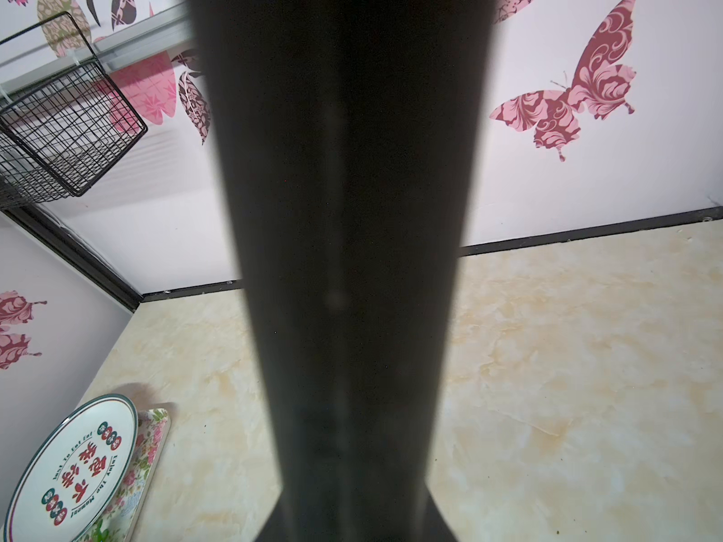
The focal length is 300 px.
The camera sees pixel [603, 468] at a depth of 32.9 cm.
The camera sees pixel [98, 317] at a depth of 67.8 cm.
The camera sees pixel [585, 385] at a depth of 38.0 cm.
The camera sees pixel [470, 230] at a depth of 57.2 cm.
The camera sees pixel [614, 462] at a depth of 33.0 cm.
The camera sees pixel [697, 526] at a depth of 29.0 cm.
